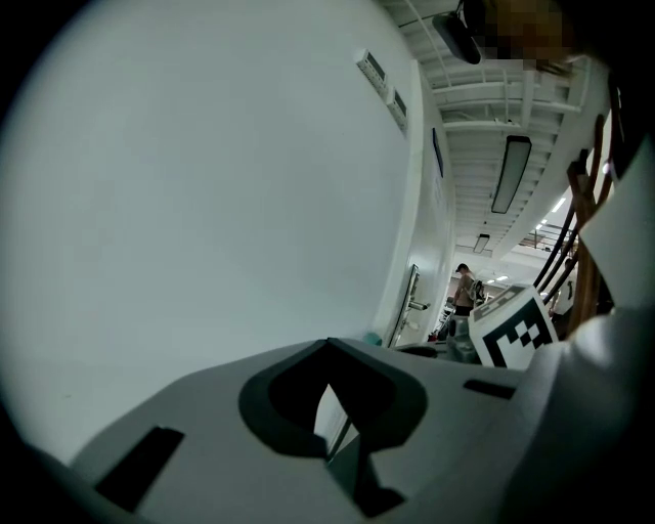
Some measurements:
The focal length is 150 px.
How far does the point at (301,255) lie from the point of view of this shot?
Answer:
16.3 centimetres
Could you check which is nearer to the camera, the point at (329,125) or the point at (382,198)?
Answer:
the point at (329,125)
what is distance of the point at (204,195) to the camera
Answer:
9.0 centimetres
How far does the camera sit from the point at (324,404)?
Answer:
24.0 centimetres
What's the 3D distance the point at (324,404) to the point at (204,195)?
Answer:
37.2 centimetres
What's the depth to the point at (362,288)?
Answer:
26.7 centimetres
